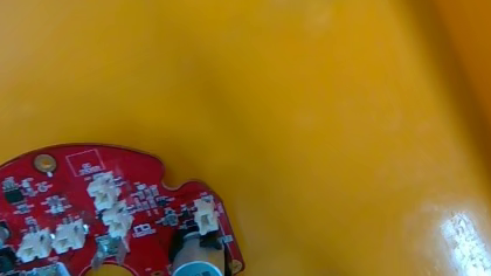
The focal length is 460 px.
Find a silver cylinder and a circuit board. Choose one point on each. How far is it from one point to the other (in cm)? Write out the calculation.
Silver cylinder: at (193, 271), depth ≈ 13.7 cm
Circuit board: at (53, 216), depth ≈ 14.5 cm
Gap across the image ≈ 4.8 cm
Depth gap = 14.5 - 13.7 = 0.8 cm
Straight-line distance = sqrt(gap across the image^2 + depth gap^2) = sqrt(4.8^2 + 0.8^2) = 4.9 cm
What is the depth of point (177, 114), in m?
0.149
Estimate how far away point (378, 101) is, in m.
0.152
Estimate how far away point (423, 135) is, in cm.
15.6
